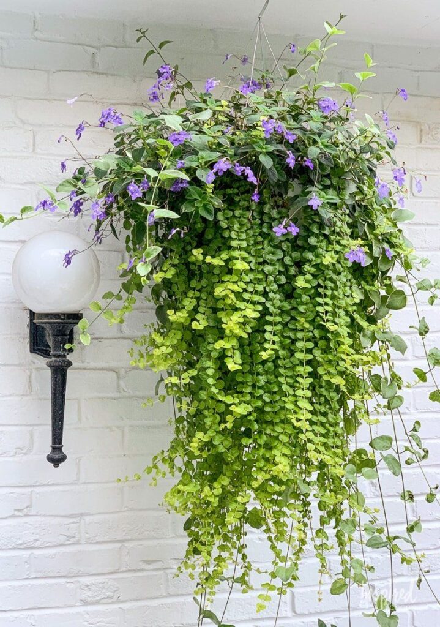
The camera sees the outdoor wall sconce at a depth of 198 centimetres.
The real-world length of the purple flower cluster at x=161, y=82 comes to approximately 8 centimetres.
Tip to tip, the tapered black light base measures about 33 centimetres.
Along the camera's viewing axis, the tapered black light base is 203 centimetres out.
